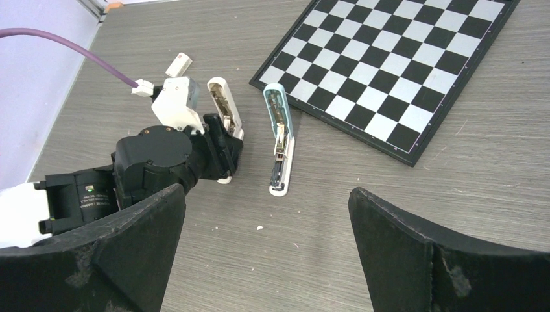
> How much extra distance from the camera does the point at 118,41 have compared with the point at 204,144?
Approximately 347 millimetres.
> How much extra distance from the camera does the point at 310,171 have compared with the point at 151,292?
Approximately 342 millimetres.
> How much extra distance from the camera does the point at 344,108 have compared with the point at 501,232?
Approximately 99 millimetres.
